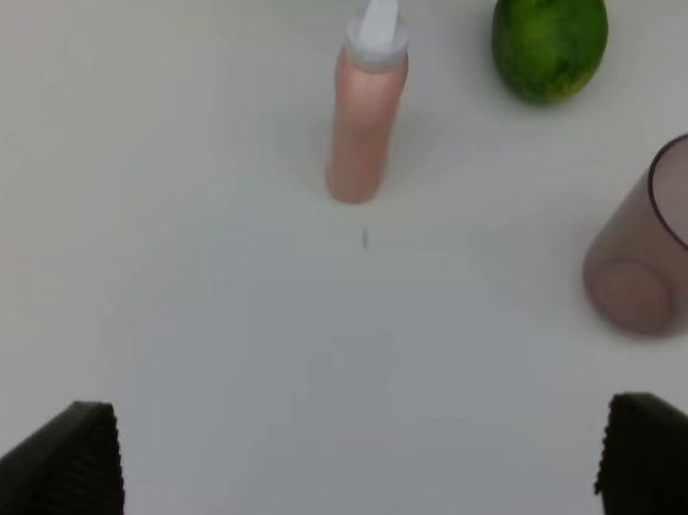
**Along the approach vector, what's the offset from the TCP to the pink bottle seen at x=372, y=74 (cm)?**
about 21.6 cm

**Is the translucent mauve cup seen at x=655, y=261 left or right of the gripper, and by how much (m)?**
right: 0.127 m

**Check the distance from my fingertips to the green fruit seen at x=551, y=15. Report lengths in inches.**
about 12.8 in

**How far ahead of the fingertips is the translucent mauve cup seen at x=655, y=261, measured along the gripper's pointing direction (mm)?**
about 175 mm

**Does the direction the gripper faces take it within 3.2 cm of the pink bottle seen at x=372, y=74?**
yep

